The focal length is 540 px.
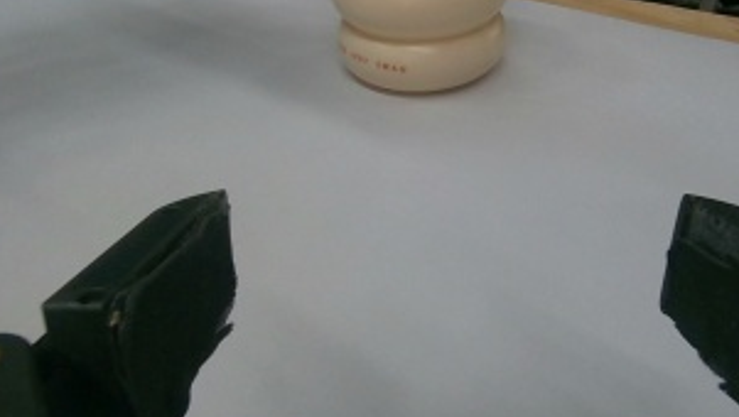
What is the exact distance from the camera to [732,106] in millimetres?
272

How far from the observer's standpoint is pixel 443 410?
0.163 m

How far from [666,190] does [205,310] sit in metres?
0.214

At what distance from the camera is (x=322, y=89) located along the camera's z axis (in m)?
0.321

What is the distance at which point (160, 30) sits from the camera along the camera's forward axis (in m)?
0.410

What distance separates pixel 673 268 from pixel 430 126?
0.200 metres

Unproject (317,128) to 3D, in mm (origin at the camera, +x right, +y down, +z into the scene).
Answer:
(-27, -43, 288)

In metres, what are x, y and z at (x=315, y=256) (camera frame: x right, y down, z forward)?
(-0.021, 0.019, 0.217)

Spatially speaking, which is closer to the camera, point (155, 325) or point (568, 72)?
point (155, 325)

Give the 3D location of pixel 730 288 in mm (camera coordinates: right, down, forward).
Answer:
(54, 12, 77)

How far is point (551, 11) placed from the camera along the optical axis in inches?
15.21

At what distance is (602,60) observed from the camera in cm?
32.3

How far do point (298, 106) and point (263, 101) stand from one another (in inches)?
0.87

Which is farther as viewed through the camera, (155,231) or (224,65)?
(224,65)

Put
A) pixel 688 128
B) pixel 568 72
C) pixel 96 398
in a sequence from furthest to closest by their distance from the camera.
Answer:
pixel 568 72, pixel 688 128, pixel 96 398

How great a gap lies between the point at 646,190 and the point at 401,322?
0.417 ft

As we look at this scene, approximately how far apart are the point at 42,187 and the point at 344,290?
17.0 cm

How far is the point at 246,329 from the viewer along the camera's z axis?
0.632 ft

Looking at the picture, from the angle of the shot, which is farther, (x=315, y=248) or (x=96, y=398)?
(x=315, y=248)

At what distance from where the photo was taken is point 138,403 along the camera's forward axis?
0.217 ft

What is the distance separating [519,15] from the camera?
0.382 meters

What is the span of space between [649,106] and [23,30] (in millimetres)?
459

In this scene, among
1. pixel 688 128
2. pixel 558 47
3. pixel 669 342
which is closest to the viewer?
pixel 669 342
